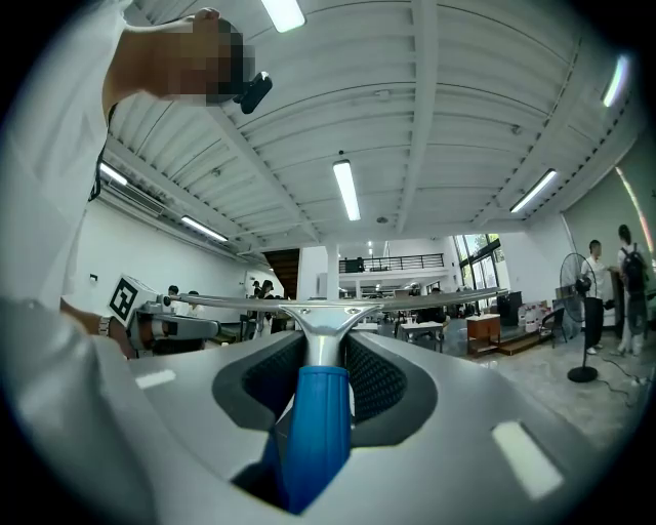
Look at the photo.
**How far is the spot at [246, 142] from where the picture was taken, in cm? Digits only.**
143.2

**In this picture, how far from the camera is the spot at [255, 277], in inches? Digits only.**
203.7

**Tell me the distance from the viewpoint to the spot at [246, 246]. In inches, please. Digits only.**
167.1

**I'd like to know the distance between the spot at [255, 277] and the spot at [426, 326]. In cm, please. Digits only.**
519.7

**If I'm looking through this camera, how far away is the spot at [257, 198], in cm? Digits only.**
248.2

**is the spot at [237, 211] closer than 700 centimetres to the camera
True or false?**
true

